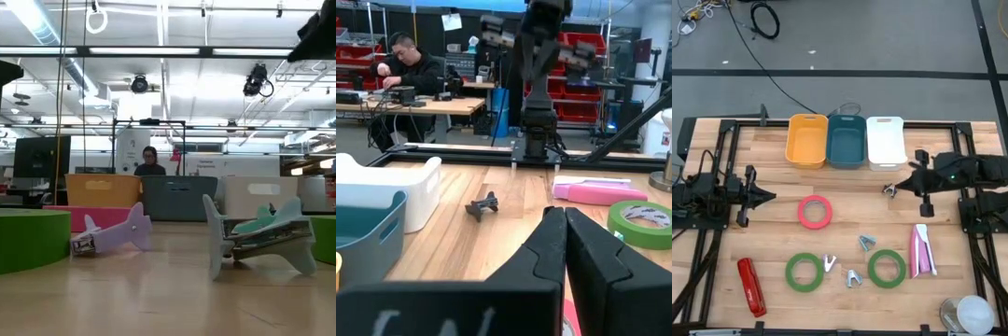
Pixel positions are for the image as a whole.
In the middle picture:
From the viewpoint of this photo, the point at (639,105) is 11.5 feet away.
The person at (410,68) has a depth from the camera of 8.2 feet.
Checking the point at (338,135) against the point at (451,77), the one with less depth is the point at (451,77).
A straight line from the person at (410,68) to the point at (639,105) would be 8.5 feet long.
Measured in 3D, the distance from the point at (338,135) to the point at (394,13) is 7.0 feet.
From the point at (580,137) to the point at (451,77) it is 7.1 feet.
